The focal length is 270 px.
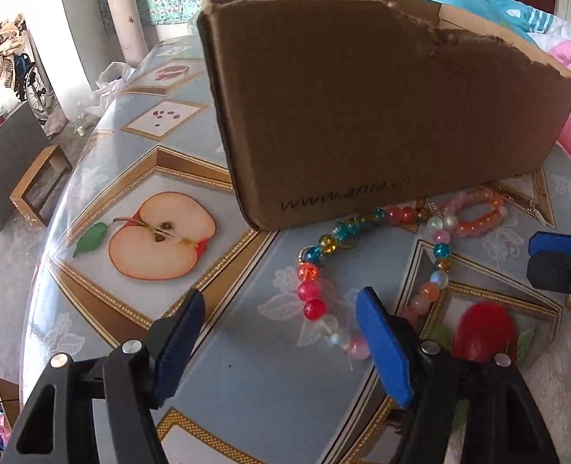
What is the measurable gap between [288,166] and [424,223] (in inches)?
3.68

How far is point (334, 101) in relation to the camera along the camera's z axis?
3.79 inches

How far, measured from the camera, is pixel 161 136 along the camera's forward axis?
0.21m

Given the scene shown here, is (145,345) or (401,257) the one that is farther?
(401,257)

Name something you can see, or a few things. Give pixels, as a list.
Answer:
- small gold-framed wooden stool (38, 187)
- dark grey cabinet (1, 165)
- white back wall (75, 8)

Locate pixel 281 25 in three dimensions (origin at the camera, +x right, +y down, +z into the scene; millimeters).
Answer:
(-1, -65, 67)

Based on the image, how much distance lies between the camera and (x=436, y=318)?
4.56 inches

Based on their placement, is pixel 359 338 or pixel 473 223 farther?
pixel 473 223

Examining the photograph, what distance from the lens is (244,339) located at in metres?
0.11

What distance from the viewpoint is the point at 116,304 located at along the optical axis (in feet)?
0.40

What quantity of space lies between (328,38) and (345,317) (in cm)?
11.6

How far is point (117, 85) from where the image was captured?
47.01 inches

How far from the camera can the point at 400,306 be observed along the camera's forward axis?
0.12 metres

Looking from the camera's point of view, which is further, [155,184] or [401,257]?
[155,184]

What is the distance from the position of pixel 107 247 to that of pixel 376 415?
17.4 centimetres

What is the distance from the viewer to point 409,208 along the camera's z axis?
0.15m

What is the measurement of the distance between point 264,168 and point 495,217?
0.517 feet

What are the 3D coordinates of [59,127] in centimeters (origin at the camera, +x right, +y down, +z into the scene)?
(-150.2, -69.7, 121.6)
